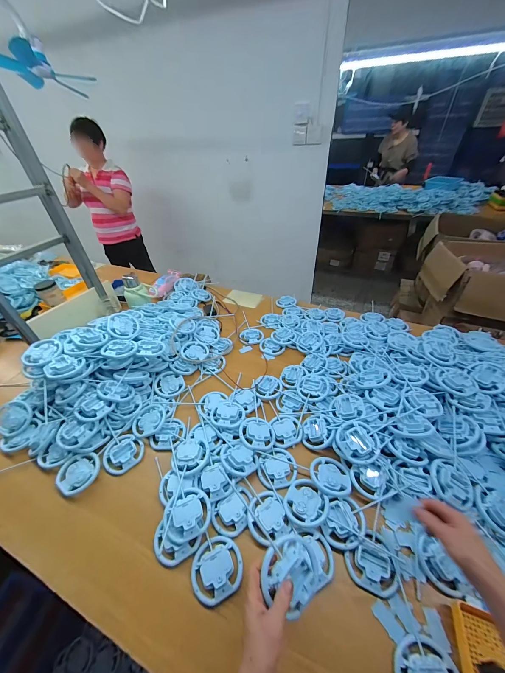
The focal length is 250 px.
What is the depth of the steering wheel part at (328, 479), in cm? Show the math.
Opposite edges: (310, 476), (349, 476)
Actual span: about 10.0 cm
Span in pixels = 349 - 310 = 39 px
Distance = focal length * actual span / span in pixels = 250 * 10.0 / 39 = 64.1 cm
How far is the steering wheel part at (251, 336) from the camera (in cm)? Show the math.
Opposite edges: (239, 336), (264, 336)
Actual span: about 10.8 cm
Span in pixels = 264 - 239 = 25 px
Distance = focal length * actual span / span in pixels = 250 * 10.8 / 25 = 108.0 cm
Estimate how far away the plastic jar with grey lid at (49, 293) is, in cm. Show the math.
Opposite edges: (41, 280), (58, 305)
Actual span: about 13.4 cm
Span in pixels = sqrt((58 - 41)^2 + (305 - 280)^2) = 30 px
Distance = focal length * actual span / span in pixels = 250 * 13.4 / 30 = 111.7 cm
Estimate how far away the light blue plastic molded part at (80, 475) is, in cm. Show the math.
Opposite edges: (57, 489), (99, 458)
Actual span: about 14.0 cm
Span in pixels = sqrt((99 - 57)^2 + (489 - 458)^2) = 52 px
Distance = focal length * actual span / span in pixels = 250 * 14.0 / 52 = 67.3 cm
